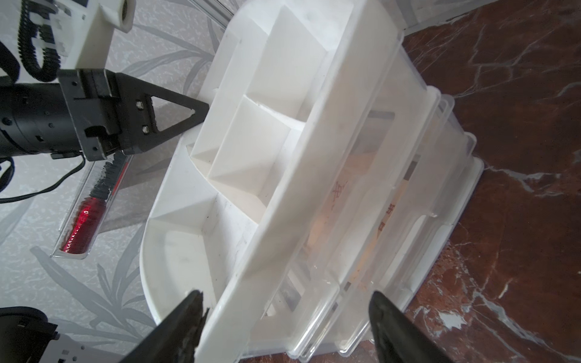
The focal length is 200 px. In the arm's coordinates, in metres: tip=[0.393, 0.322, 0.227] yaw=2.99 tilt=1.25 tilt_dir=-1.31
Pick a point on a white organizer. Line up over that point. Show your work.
White organizer: pixel (315, 191)
Where the gripper would land: (449, 316)
Gap right in the image ≈ 0.016 m (measured parallel to the ground, though from here the point appears left of the landing spot)
Gap up in the image ≈ 0.052 m
Image right, in the arm's axes = (cos(yaw), sin(yaw)) = (cos(2.99), sin(2.99)) = (-0.989, 0.151)
Image up, in the arm's axes = (-sin(yaw), cos(yaw)) = (-0.151, -0.989)
Move = gap right · image right + gap up · image up = 0.016 · (-0.989, 0.151) + 0.052 · (-0.151, -0.989) = (-0.024, -0.049) m
Goal = tip + move = (0.393, 0.322) + (-0.024, -0.049) = (0.369, 0.273) m
Length of the move = √((-0.024)² + (-0.049)²) = 0.055 m
Lined up before the move (within 0.02 m)? 0.055 ≥ 0.02, so no
